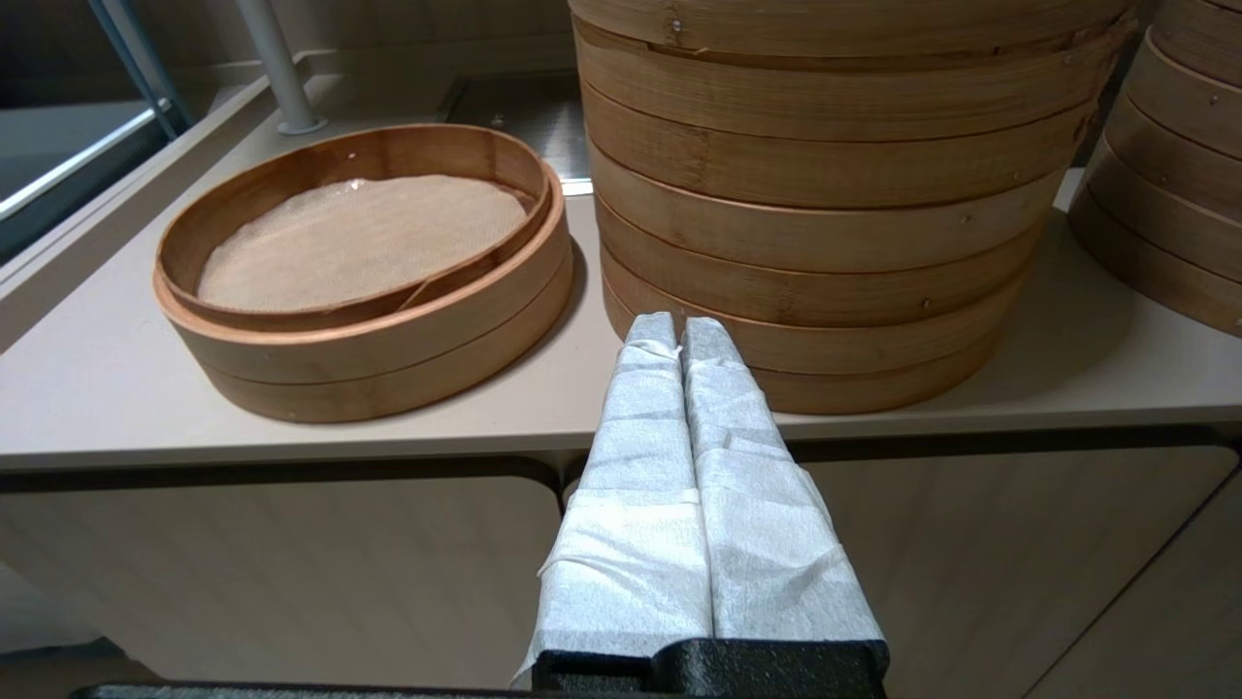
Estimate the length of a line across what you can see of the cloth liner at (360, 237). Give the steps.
Real size ≈ 22.9 cm
Edges: (198, 281), (514, 196)
Apparent size = √((514 − 198)² + (281 − 196)²) = 327 px
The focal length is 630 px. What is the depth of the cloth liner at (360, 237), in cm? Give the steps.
Distance = focal length × real size ÷ apparent size = 630 × 22.9 ÷ 327 = 44.1 cm
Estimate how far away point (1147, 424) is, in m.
0.358
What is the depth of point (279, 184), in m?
0.504
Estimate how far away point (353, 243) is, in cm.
46.2
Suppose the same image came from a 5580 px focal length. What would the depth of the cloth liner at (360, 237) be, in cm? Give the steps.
Distance = focal length × real size ÷ apparent size = 5580 × 22.9 ÷ 327 = 390.8 cm
